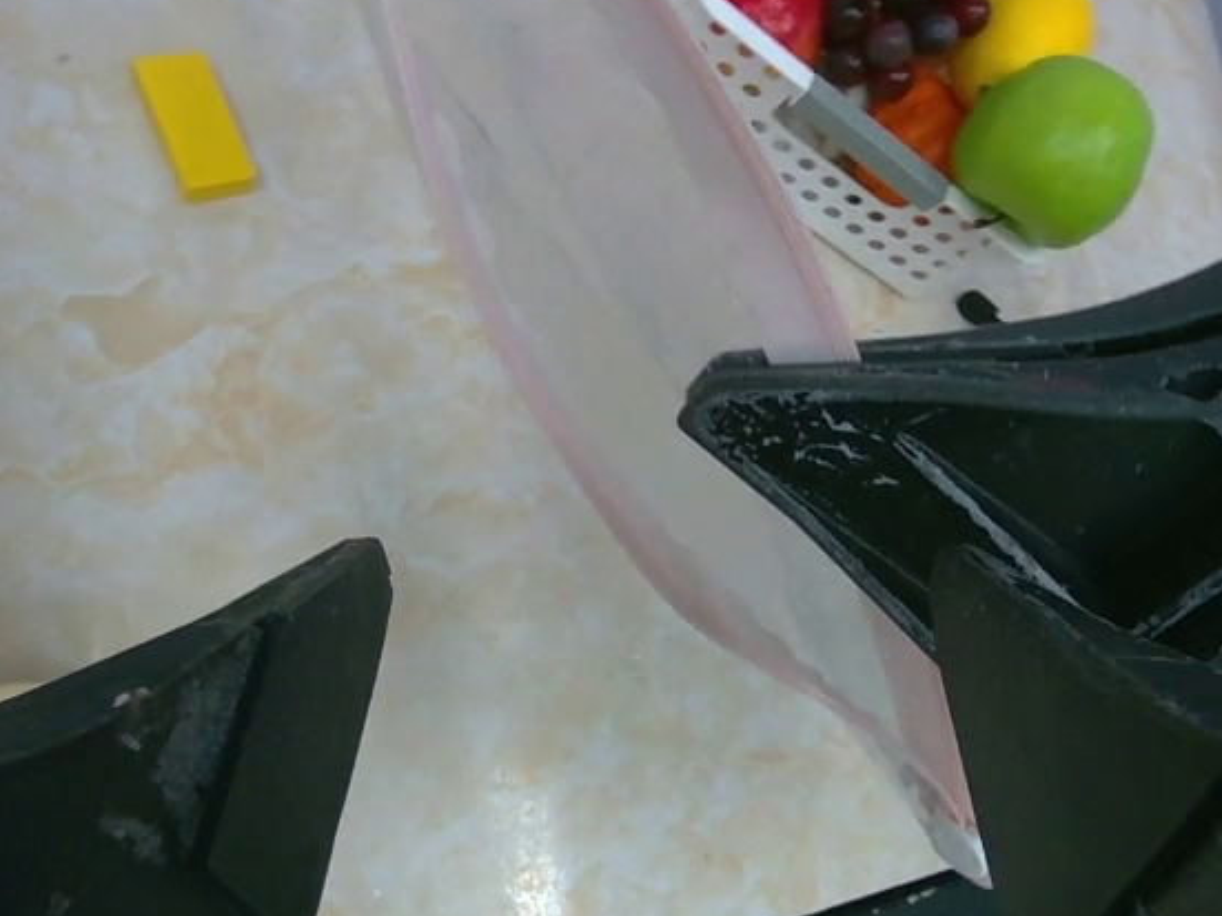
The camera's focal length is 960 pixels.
> I'd like to know which is nearer the camera: the lemon or the yellow block. Format: JSON
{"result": "yellow block"}
> Guess the length of the yellow block. Report lengths in cm. Format: JSON
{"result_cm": 5.4}
> How wide is the yellow block where the fingers would close on it (cm)? Format: JSON
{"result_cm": 2.6}
